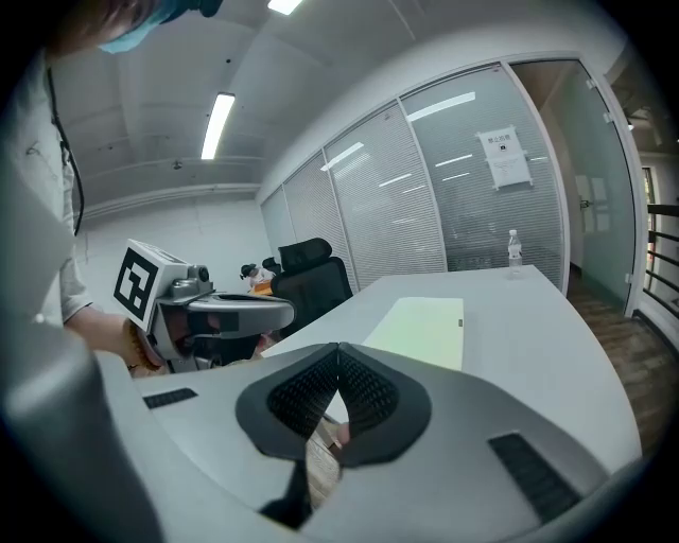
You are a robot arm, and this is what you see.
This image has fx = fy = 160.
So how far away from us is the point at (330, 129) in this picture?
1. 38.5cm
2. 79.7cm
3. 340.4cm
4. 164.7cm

4. 164.7cm

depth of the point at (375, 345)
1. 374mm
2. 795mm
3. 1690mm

1. 374mm

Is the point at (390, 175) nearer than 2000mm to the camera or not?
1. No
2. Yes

2. Yes

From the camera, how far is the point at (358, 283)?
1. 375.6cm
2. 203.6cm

2. 203.6cm

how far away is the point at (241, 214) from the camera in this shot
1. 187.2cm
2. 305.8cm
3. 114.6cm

2. 305.8cm

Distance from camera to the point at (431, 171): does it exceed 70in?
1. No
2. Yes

1. No

